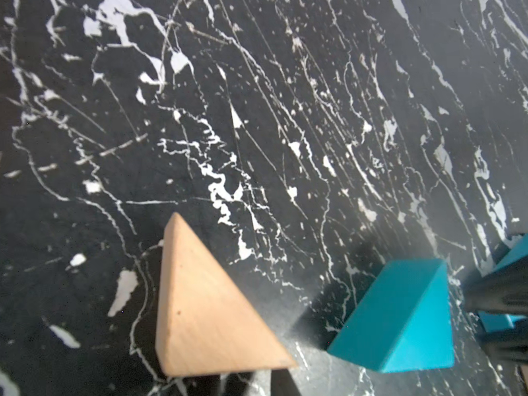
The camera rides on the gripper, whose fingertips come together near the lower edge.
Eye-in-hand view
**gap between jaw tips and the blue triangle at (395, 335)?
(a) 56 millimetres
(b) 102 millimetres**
a

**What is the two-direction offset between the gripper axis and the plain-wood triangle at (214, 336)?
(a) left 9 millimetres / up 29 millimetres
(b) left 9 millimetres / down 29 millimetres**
a

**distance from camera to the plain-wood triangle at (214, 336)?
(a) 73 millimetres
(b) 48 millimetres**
a

